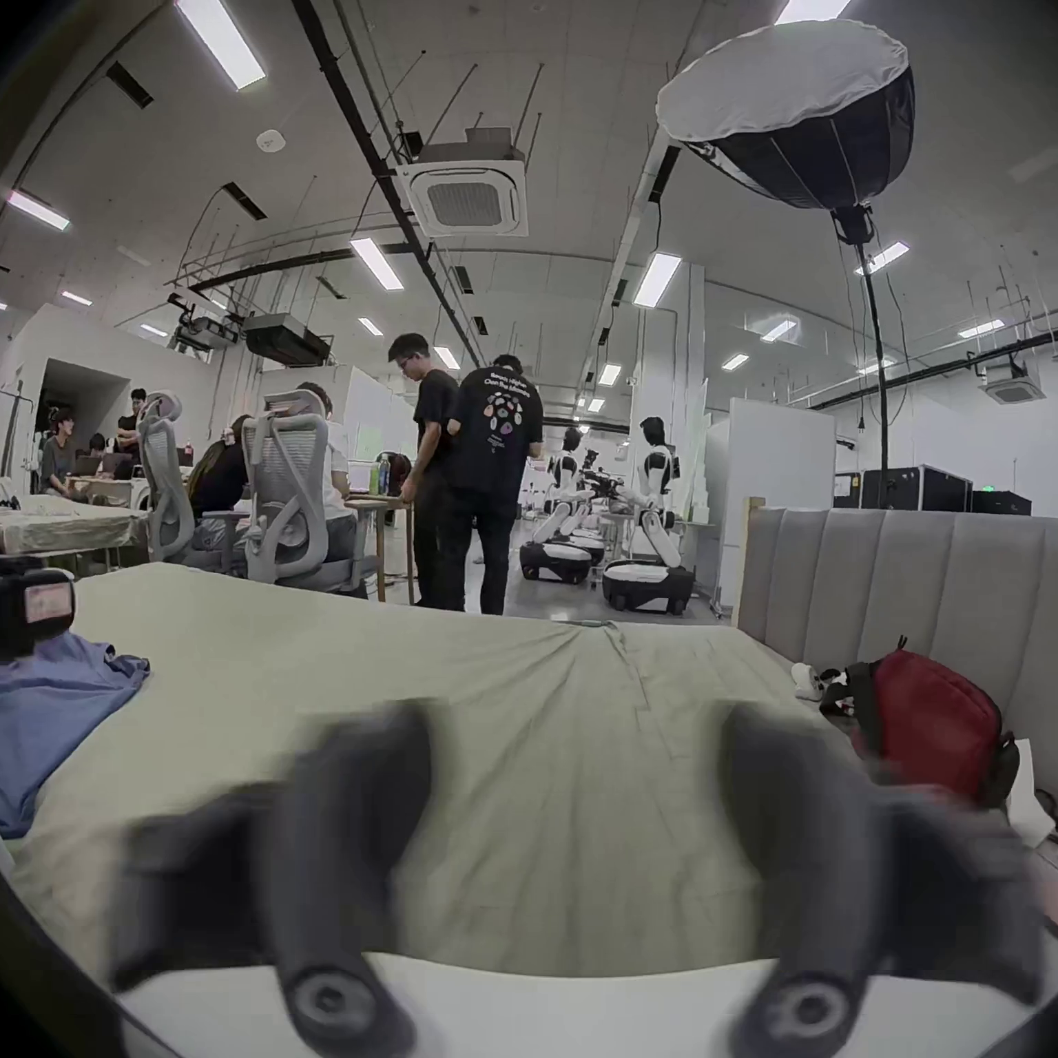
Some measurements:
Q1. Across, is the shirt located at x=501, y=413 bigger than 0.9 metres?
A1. nope

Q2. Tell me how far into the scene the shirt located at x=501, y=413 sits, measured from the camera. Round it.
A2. 179 centimetres from the camera.

